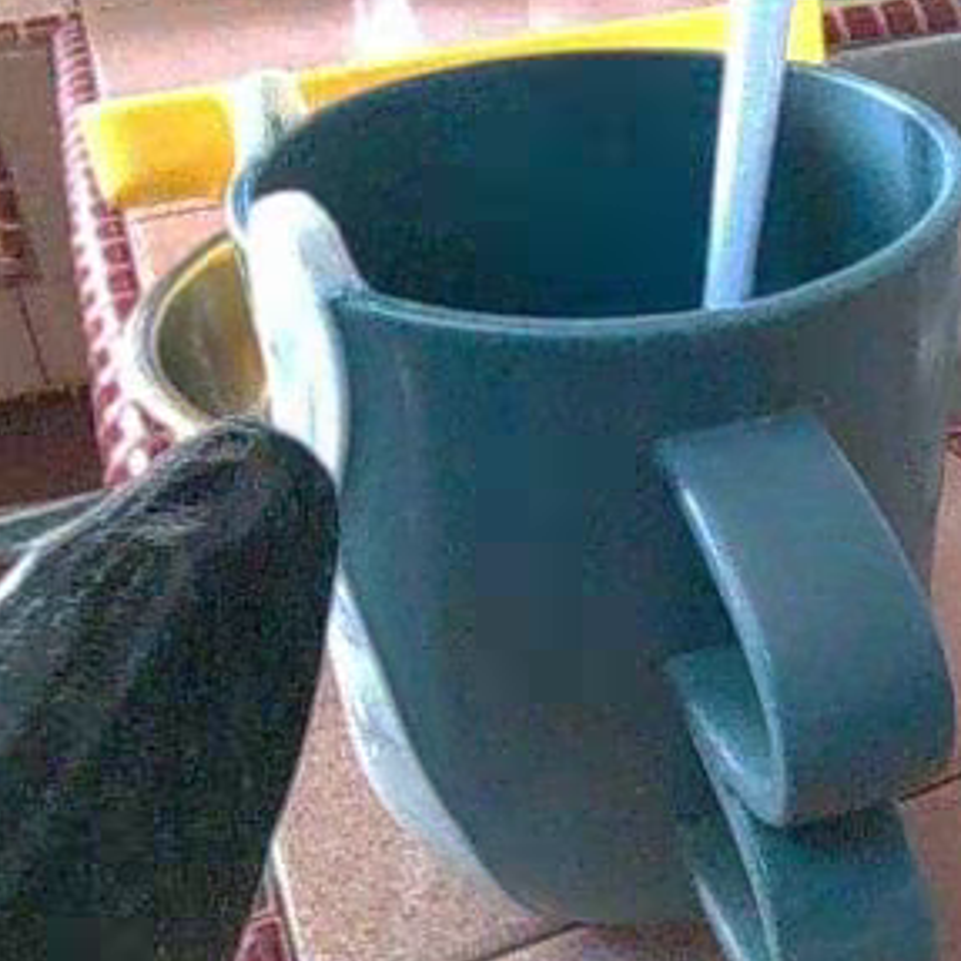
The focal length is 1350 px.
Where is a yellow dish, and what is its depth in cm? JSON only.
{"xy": [159, 149], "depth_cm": 23.7}
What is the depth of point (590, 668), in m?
0.134
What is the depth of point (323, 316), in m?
0.123
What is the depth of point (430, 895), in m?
0.181
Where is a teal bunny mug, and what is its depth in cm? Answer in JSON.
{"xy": [641, 671], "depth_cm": 13.4}
